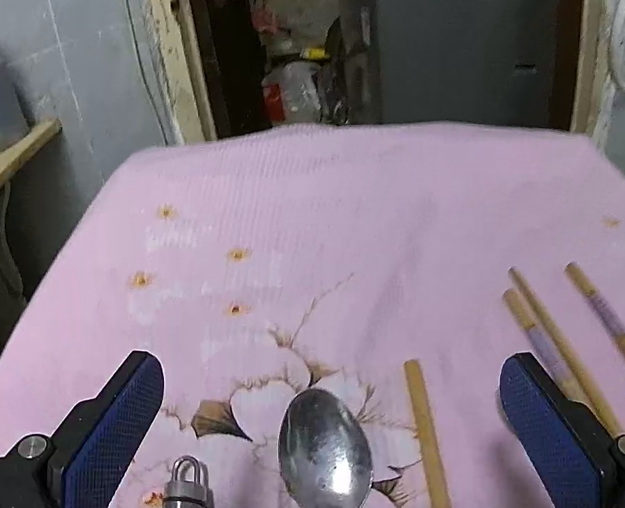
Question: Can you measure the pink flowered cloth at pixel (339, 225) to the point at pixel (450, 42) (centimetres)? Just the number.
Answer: 82.4

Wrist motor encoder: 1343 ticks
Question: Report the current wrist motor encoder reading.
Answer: 1343 ticks

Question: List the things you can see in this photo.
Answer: There is a metal spoon, a small padlock, several wooden sticks, a pink floral cloth, two gripper fingers, and some clutter in the background.

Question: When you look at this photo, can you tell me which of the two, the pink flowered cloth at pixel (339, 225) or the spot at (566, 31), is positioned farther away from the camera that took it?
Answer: spot at (566, 31)

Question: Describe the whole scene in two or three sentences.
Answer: A pink cloth with a floral print covers a flat surface, with a metal spoon, a small padlock and several thin wooden sticks lying on it. Two black gripper fingers with blue pads reach in from the lower left and right. Behind the surface are a grey wall, a dark grey panel and an opening with clutter inside.

